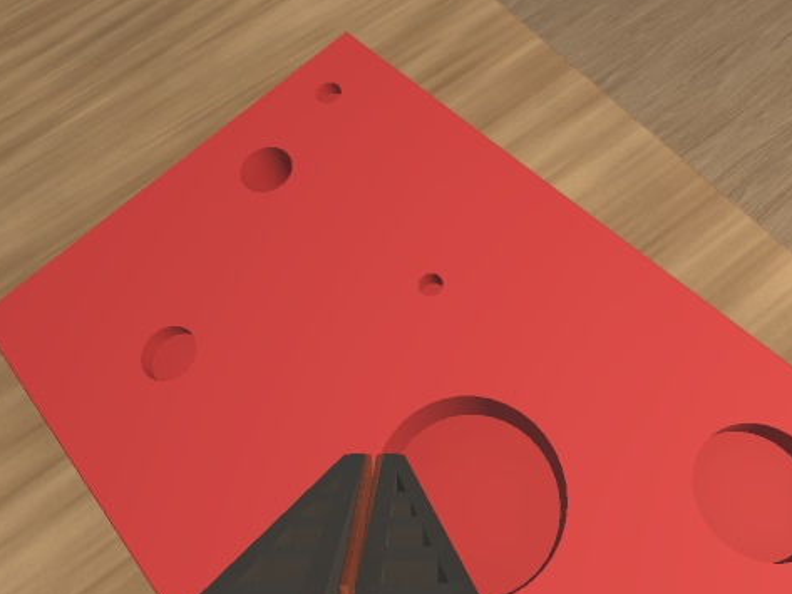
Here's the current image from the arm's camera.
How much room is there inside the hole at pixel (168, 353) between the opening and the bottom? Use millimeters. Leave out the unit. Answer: 6
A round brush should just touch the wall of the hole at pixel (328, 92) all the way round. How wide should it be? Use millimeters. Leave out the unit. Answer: 8
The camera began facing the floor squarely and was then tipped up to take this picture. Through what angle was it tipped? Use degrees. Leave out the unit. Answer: 24
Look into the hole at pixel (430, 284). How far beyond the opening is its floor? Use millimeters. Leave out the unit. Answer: 7
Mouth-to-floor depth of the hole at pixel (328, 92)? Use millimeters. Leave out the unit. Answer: 5
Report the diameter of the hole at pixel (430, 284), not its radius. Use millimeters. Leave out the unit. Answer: 6
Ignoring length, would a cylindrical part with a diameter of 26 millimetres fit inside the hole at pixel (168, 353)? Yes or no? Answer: No.
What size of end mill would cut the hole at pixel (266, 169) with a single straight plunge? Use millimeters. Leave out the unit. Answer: 16
